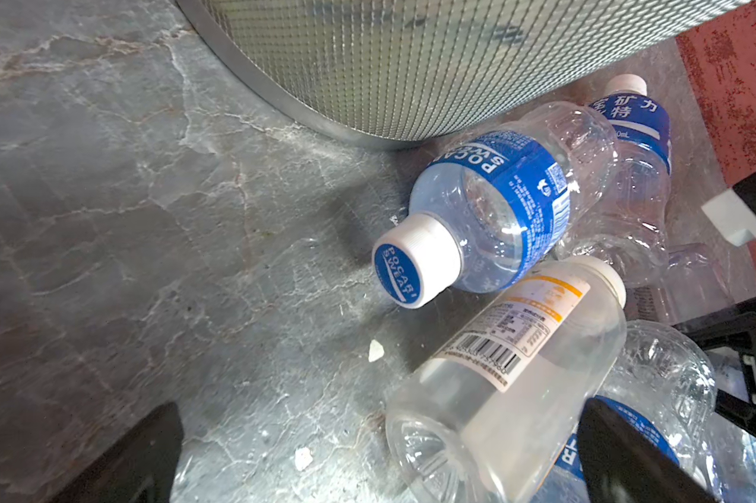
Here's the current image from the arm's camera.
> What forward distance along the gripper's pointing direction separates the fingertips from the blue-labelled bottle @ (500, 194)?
Approx. 3.3 inches.
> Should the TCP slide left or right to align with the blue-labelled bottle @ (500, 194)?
Right.
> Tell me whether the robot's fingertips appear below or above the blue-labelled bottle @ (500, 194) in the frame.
Below.
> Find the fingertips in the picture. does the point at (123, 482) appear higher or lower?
Lower.
